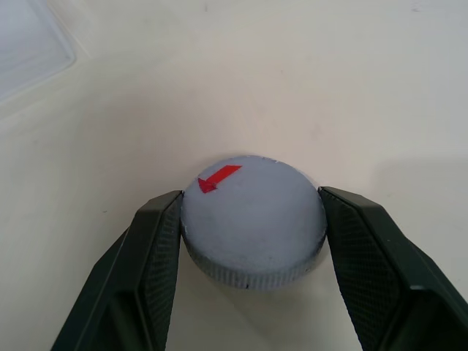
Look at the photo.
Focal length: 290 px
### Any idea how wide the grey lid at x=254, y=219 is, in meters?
0.045

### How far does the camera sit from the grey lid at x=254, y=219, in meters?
0.086

